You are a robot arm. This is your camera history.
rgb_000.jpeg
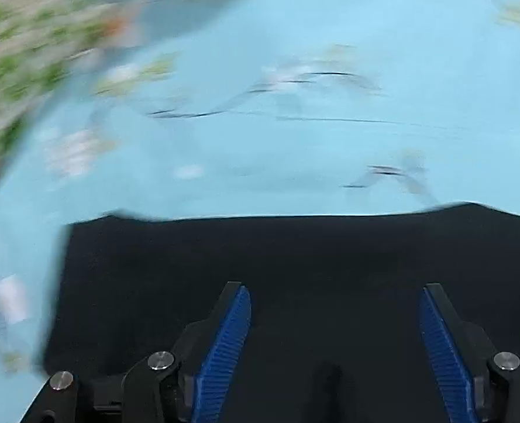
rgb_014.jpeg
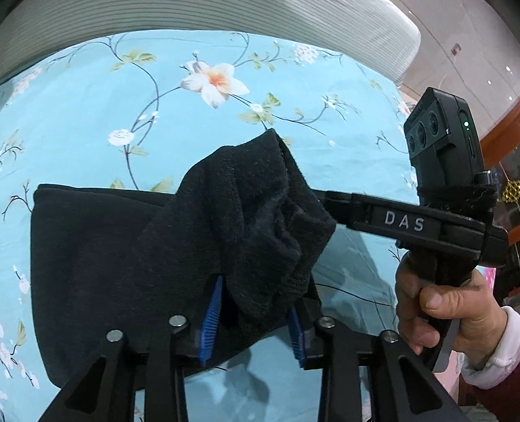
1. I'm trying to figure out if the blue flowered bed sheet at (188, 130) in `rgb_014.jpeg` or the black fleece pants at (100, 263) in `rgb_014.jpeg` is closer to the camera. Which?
The black fleece pants
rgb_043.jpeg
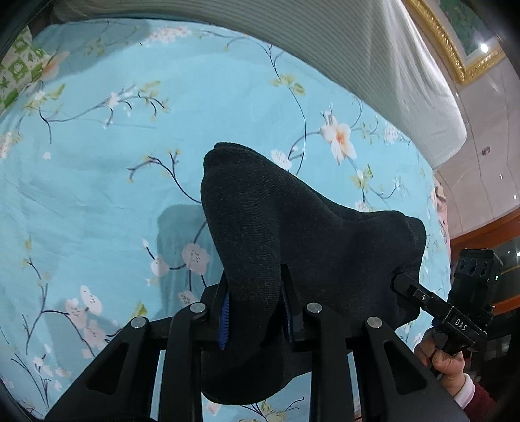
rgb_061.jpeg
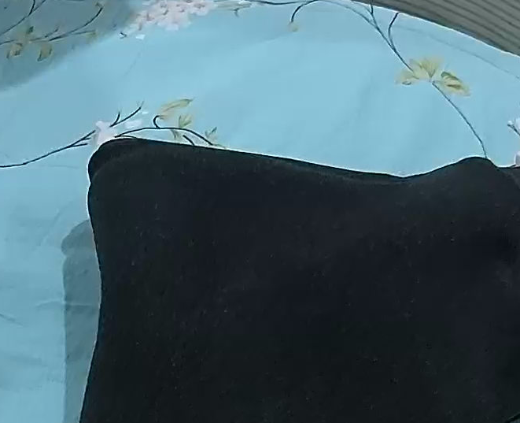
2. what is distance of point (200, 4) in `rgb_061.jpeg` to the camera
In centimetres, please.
Approx. 44.3 cm
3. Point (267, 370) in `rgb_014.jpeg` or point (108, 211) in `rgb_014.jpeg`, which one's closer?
Point (108, 211) in `rgb_014.jpeg`
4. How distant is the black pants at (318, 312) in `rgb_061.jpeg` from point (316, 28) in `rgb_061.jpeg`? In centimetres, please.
Approx. 31.0 cm
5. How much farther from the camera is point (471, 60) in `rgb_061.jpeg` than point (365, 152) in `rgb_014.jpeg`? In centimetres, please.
11.1 cm
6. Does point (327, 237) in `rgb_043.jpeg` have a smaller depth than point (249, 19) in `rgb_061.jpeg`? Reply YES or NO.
YES
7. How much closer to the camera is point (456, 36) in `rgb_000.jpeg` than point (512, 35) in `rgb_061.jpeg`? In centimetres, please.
19.4 cm
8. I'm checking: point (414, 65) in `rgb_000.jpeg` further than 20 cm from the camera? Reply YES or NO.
YES
